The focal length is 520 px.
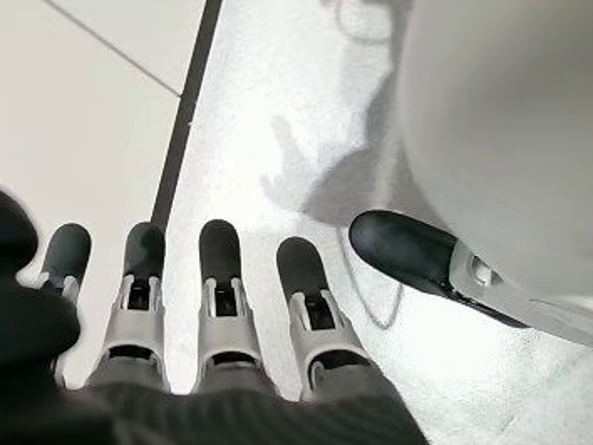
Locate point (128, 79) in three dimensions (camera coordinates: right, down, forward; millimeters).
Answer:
(-141, -120, 418)

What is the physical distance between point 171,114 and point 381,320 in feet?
0.914

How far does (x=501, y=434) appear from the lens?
0.543 m

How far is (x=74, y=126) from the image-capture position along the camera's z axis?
36.3 cm

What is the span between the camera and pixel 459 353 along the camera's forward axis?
21.55 inches

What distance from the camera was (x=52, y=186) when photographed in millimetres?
356

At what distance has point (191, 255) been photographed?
56.7 centimetres

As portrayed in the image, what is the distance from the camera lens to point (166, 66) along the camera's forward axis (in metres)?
0.473

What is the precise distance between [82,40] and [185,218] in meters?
0.256

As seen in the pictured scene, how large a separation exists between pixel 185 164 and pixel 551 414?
38.7cm

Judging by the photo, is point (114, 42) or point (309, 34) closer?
point (114, 42)

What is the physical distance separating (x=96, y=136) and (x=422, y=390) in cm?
36.9

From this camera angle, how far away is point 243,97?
22.50 inches

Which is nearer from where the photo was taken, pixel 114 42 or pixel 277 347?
pixel 114 42

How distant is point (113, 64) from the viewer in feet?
1.287

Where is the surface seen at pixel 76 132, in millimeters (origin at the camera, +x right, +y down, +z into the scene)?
(-165, -65, 367)

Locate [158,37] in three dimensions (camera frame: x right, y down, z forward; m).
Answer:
(-0.123, -0.168, 0.448)

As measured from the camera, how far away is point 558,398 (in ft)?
1.786

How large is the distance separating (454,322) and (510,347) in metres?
0.045

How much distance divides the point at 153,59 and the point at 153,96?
1.38 inches
